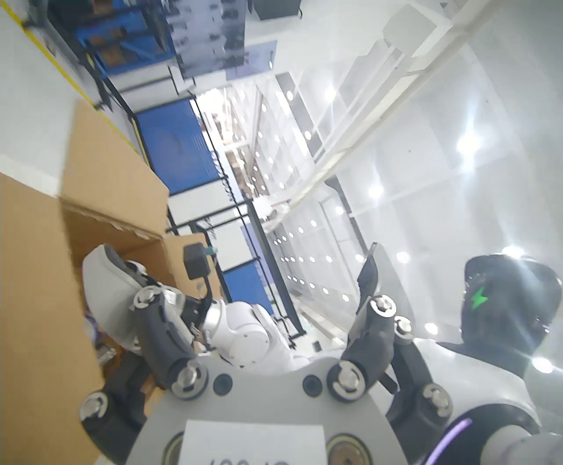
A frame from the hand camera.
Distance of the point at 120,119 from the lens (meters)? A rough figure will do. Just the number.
2.6
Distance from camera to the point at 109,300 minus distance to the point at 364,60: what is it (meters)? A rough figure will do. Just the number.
-3.7
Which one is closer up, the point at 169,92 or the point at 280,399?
point at 280,399
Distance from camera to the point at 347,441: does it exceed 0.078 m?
No
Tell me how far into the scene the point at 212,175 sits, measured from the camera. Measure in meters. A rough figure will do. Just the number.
3.2
